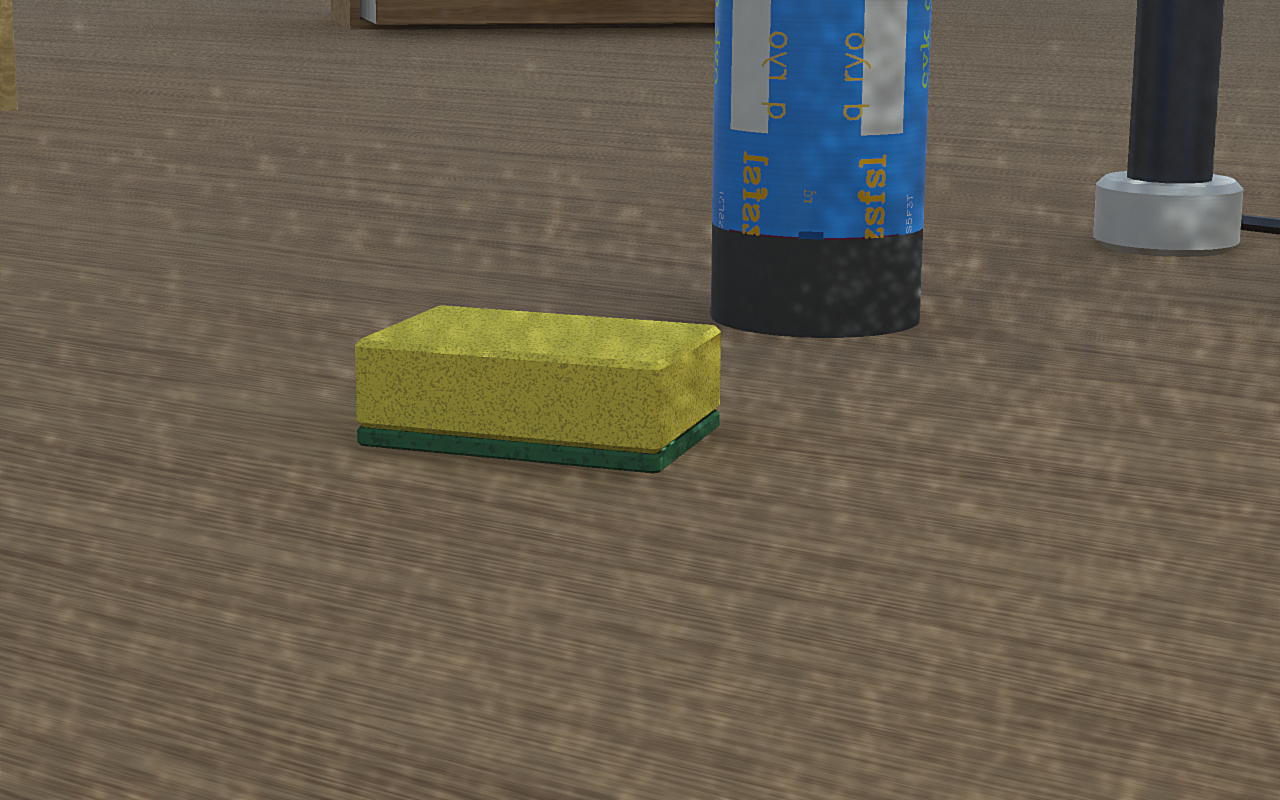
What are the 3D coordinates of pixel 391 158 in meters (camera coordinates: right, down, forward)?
(-0.165, -0.161, 1.461)

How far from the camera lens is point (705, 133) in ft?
5.344

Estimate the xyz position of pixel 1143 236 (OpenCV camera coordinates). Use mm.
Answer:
(250, -81, 1089)

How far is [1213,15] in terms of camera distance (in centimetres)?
107.8

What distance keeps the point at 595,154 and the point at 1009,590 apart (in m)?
0.961

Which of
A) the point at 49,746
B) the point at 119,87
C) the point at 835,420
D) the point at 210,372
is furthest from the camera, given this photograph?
the point at 119,87

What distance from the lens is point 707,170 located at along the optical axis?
141.2cm

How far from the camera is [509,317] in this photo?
2.419 ft

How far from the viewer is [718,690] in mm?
493

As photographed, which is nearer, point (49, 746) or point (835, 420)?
point (49, 746)

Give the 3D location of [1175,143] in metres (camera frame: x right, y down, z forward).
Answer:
(0.266, -0.127, 1.089)

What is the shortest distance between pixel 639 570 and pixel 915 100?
36.1 cm

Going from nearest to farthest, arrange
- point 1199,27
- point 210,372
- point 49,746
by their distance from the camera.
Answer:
point 49,746, point 210,372, point 1199,27

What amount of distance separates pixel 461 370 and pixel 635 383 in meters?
0.058

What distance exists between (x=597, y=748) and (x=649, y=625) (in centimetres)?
8.0

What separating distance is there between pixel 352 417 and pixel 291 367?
0.086 metres

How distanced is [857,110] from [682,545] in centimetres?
31.3

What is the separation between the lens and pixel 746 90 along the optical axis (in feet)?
2.871

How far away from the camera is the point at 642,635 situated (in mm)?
529

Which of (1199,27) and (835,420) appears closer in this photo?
(835,420)

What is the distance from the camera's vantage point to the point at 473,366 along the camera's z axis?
0.686 meters

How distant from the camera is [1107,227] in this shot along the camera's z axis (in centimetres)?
110.5

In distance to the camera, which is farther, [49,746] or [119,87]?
[119,87]
